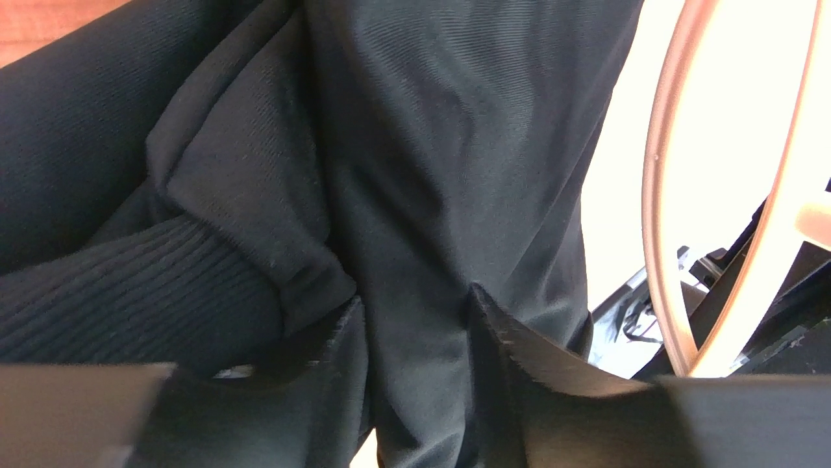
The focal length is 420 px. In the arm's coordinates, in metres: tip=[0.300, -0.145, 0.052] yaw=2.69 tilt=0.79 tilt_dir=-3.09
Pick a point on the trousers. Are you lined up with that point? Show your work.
Trousers: pixel (429, 195)
Where the gripper would land, going straight down: (419, 291)
Offset right in the image ≈ -0.006 m (as if seen from straight overhead; perspective puts the point's pixel right of the landing spot)
Offset up in the image ≈ 0.043 m
Image right, in the arm's axes = (cos(yaw), sin(yaw)) = (cos(2.69), sin(2.69)) = (-0.900, 0.436)
Image up, in the arm's axes = (-sin(yaw), cos(yaw)) = (-0.436, -0.900)
Move = offset right · image right + offset up · image up = -0.006 · (-0.900, 0.436) + 0.043 · (-0.436, -0.900) = (-0.013, -0.041) m
Target = tip + move = (0.300, -0.145) + (-0.013, -0.041) = (0.287, -0.186) m
Distance to move = √((-0.013)² + (-0.041)²) = 0.043 m
Lined up (within 0.02 m)? 0.043 ≥ 0.02, so no
